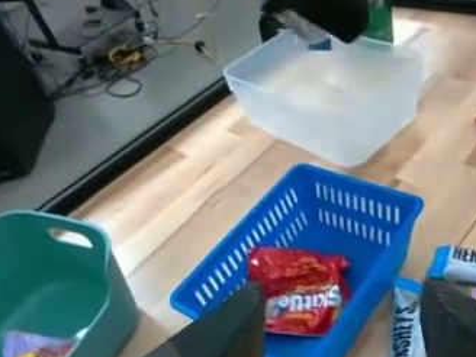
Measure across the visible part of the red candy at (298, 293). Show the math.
Physical size ~ 6.4 cm
Opposite edges: (298, 250), (298, 334)
Size in pixels = 334 - 250 = 84 px
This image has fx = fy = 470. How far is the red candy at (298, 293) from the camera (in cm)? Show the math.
Distance = focal length * physical size / size in pixels = 470 * 6.4 / 84 = 35.8 cm
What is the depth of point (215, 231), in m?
0.428
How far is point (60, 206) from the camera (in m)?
0.488
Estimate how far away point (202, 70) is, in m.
2.685
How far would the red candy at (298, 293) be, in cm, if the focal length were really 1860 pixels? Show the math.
Distance = focal length * physical size / size in pixels = 1860 * 6.4 / 84 = 141.7 cm
